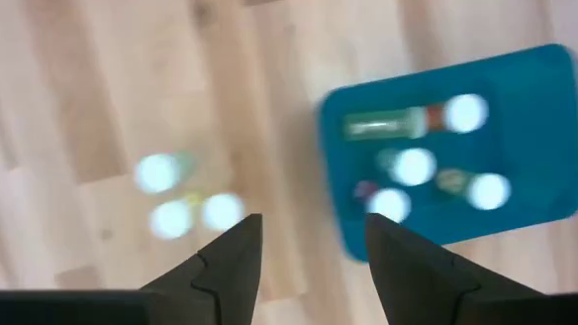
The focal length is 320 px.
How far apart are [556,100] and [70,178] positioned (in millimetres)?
398

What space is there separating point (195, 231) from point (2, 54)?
21.9 cm

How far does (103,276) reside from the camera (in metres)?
0.289

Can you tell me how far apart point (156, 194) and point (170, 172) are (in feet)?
0.243

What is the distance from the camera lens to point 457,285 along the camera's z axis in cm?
6.0

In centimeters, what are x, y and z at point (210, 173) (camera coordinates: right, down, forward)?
(-7.0, 1.0, 28.6)

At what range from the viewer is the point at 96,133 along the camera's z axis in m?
0.277

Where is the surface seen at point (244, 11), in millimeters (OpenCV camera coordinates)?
(-37, -128, 276)

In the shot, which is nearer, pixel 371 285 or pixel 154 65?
pixel 154 65

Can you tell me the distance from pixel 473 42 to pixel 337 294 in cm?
26.2

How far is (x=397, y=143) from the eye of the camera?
292mm

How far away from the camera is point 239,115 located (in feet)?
0.930

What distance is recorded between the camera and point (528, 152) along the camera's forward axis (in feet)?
0.912

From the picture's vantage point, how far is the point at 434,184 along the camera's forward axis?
29.7cm

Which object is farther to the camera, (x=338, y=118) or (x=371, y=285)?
(x=371, y=285)

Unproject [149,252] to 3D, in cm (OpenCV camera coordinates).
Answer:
(-12.7, 8.2, 28.9)

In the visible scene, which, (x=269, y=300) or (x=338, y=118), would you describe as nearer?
(x=338, y=118)

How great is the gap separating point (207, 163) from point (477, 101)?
21.8cm

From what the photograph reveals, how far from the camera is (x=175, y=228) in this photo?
22.6 cm

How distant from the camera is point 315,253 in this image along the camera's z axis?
0.980 feet

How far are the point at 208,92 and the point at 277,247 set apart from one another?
0.152 metres
